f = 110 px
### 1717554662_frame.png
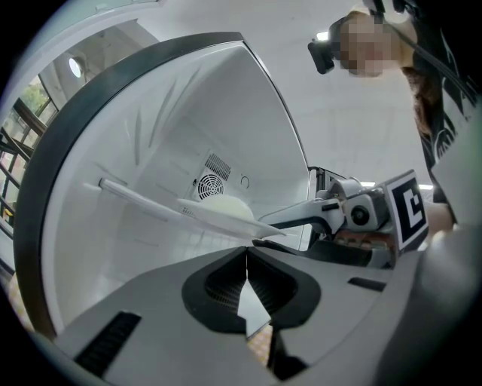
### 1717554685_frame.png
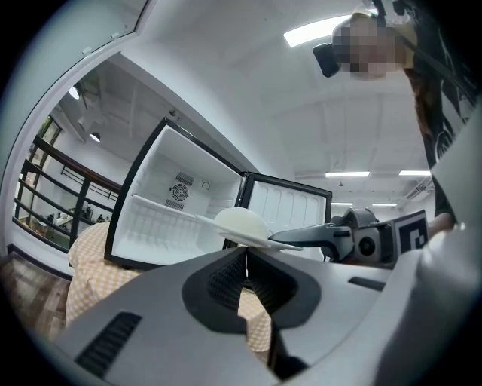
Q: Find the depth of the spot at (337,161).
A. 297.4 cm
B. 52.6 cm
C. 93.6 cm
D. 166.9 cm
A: A
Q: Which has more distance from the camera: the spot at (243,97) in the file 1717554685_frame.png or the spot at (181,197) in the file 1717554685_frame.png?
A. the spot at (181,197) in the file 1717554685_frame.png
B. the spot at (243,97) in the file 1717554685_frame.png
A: B
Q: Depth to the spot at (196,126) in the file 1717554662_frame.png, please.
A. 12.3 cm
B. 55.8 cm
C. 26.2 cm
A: C
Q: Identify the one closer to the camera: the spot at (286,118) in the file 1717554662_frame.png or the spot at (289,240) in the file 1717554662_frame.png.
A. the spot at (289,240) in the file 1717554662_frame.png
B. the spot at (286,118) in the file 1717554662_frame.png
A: B
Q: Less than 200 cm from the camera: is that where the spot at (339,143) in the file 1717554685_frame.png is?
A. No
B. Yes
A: A
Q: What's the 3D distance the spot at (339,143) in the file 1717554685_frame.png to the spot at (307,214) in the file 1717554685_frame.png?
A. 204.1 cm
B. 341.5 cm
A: B
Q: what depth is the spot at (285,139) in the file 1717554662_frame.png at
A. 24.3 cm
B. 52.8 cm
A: A
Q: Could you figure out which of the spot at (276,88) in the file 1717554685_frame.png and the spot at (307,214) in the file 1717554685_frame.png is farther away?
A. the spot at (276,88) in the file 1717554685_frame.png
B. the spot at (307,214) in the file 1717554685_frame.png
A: A
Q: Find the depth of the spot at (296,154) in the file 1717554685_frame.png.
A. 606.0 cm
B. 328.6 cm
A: B
